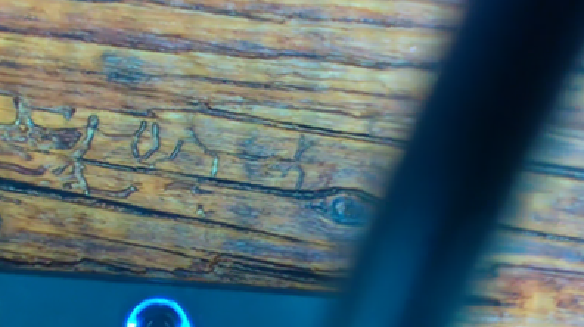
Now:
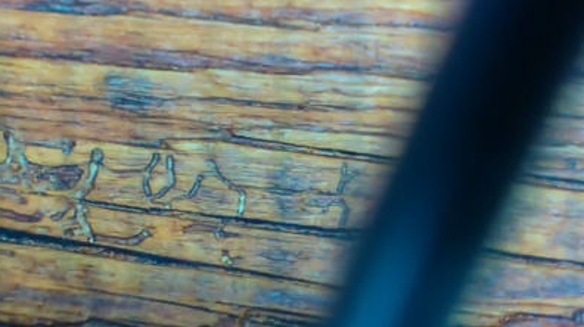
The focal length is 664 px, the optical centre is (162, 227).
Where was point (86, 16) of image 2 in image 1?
[87, 3]
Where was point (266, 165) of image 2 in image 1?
[236, 134]
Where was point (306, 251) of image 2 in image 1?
[267, 207]
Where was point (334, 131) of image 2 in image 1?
[294, 108]
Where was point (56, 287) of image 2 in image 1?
[55, 232]
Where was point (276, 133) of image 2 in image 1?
[246, 107]
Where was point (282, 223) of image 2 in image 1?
[248, 183]
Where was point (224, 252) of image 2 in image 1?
[199, 206]
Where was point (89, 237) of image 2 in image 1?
[84, 190]
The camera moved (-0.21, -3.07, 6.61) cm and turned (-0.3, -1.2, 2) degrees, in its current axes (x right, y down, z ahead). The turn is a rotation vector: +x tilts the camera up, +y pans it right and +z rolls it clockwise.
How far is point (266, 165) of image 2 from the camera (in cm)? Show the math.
Match in image 1: (236, 134)
Lens distortion: small
Without the rotation = (236, 134) rotated by (0.3, 1.2, -2) degrees = (247, 127)
Disparity in y = 127 − 165 = -38 px
Pixels from centre = 127 − 227 = -100 px
Depth = (focal length × move down − pixels from centre × move ahead) / disparity = (664 × (-3.07) − (-100) × 6.61) / (-38) = (-2038.48 − (-661)) / (-38) = -1377.48 / (-38) = 36.2 cm
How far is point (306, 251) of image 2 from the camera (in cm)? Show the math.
Match in image 1: (267, 207)
Lens distortion: small
Without the rotation = (267, 207) rotated by (0.3, 1.2, -2) degrees = (280, 200)
Disparity in y = 200 − 251 = -51 px
Pixels from centre = 200 − 227 = -27 px
Depth = (focal length × move down − pixels from centre × move ahead) / disparity = (664 × (-3.07) − (-27) × 6.61) / (-51) = (-2038.48 − (-178.47)) / (-51) = -1860.01 / (-51) = 36.5 cm
